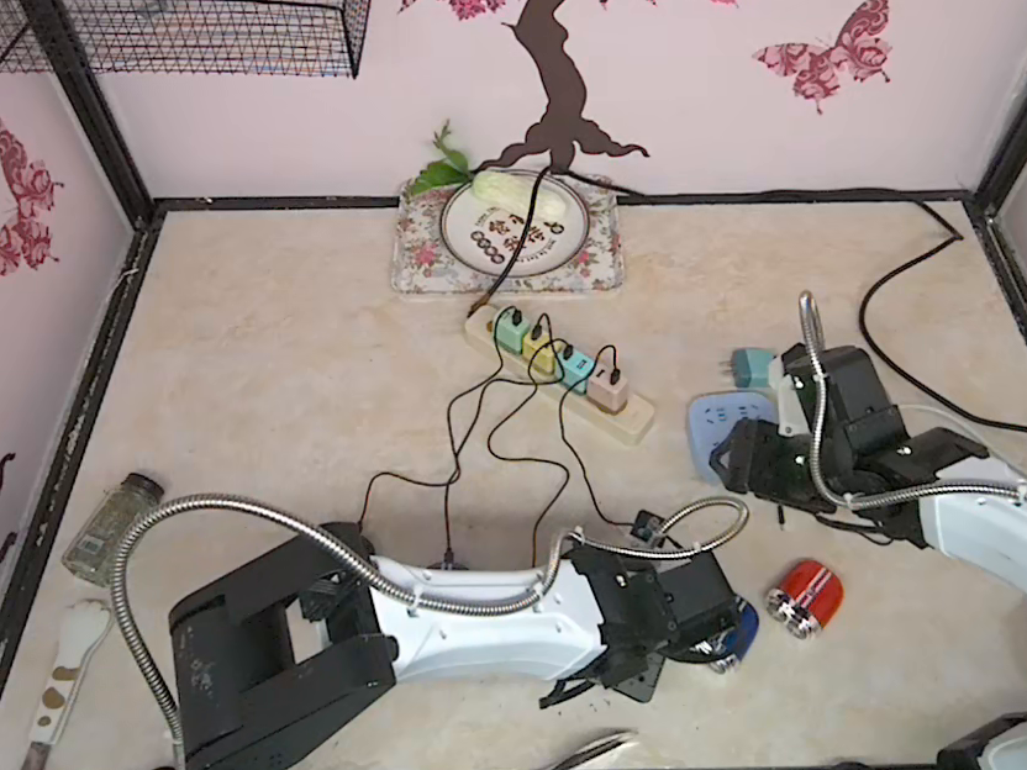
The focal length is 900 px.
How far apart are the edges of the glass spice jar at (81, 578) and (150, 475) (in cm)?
11.2
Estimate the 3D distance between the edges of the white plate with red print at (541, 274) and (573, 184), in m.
0.138
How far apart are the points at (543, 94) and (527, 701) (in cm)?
71.4
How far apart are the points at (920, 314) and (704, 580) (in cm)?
60.4
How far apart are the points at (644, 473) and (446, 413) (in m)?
0.232
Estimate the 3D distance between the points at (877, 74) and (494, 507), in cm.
73.2
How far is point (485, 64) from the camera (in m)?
1.124
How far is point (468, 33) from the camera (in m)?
1.085
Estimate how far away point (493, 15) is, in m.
1.067
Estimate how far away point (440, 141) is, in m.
1.200
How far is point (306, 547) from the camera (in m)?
0.478
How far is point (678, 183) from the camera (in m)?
1.267
